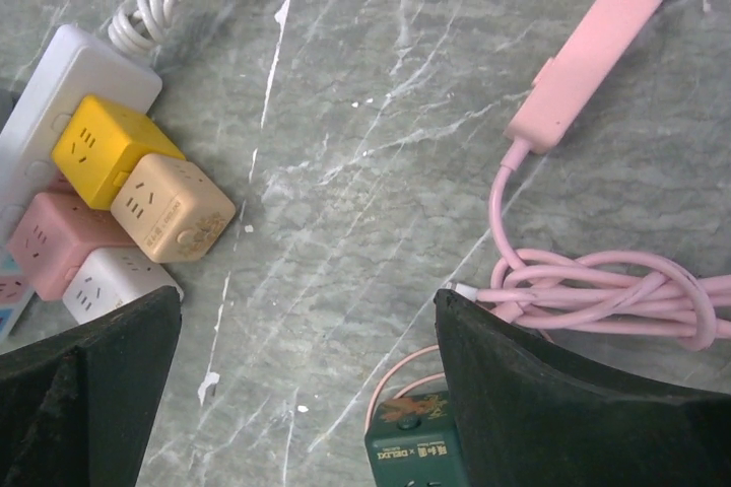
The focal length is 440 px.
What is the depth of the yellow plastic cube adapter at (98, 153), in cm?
32.7
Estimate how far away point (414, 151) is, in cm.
30.0
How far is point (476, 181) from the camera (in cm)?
28.8
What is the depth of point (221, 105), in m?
0.346
